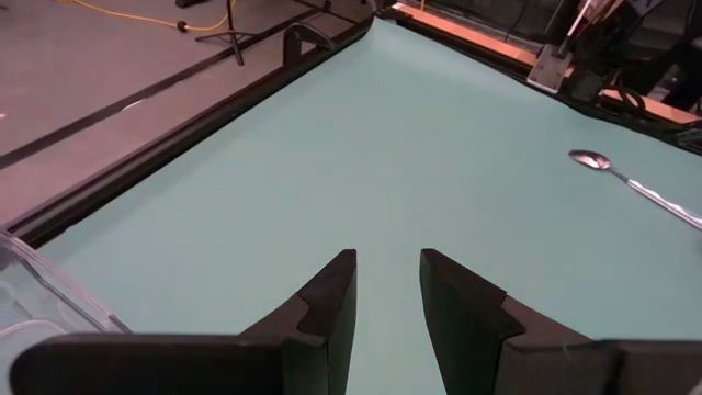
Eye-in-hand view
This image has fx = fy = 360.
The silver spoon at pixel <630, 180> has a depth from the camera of 0.46 meters.
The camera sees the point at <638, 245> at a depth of 0.39 meters.
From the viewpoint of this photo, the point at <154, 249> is 0.30 meters away.
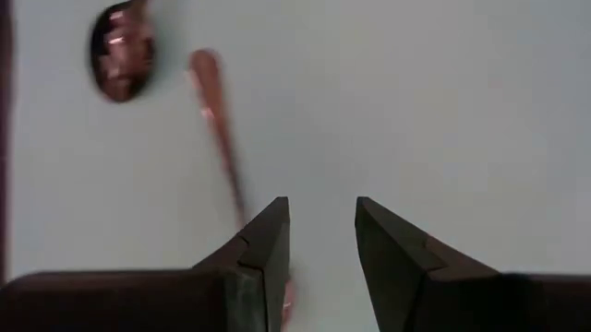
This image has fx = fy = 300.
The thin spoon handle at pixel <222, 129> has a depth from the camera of 0.18 meters.
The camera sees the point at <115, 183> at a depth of 0.19 meters.
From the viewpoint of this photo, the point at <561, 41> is 0.17 meters away.
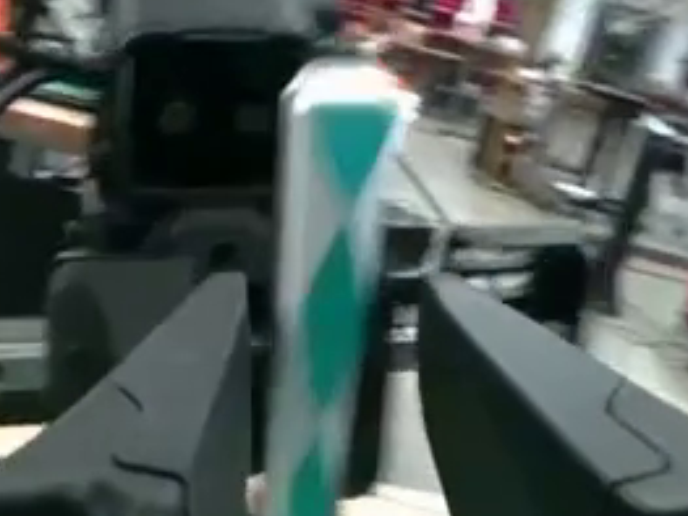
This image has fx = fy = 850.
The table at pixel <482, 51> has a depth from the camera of 5.55 meters.
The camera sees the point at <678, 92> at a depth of 5.44 meters.
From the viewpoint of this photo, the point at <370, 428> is 0.19 meters away.
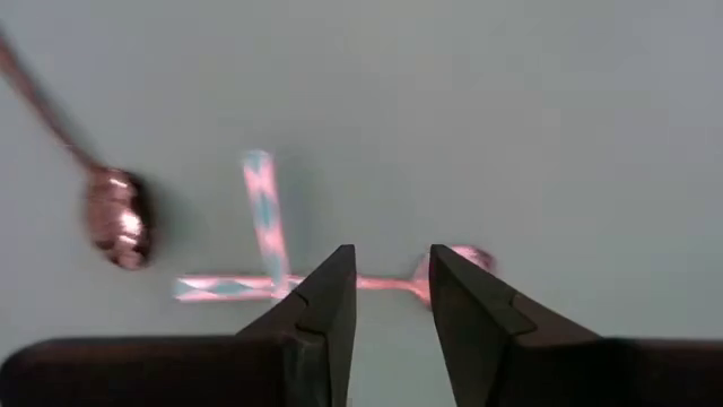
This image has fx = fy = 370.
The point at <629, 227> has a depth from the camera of 0.21 meters.
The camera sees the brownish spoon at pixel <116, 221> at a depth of 0.18 meters.
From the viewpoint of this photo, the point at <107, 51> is 0.18 meters away.
